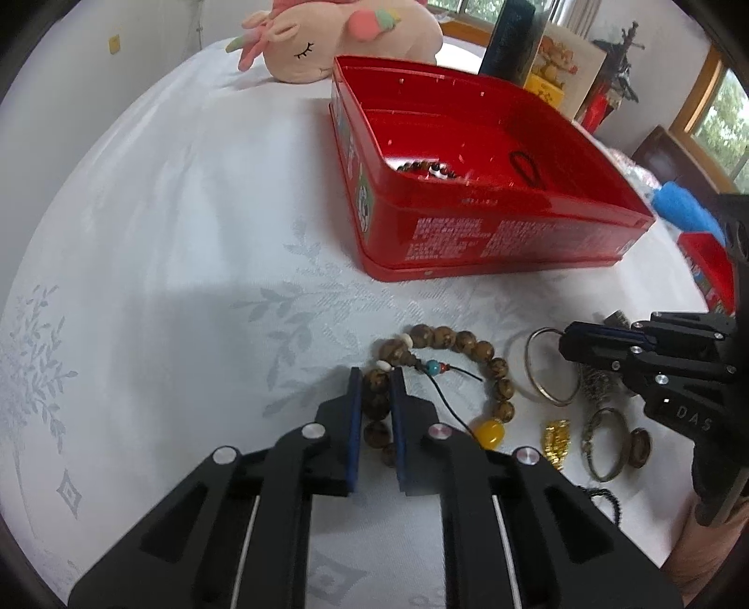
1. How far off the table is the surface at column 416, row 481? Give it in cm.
5.0 centimetres.
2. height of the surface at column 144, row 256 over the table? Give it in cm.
0.0 centimetres.
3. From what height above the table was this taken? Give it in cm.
13.0 centimetres.
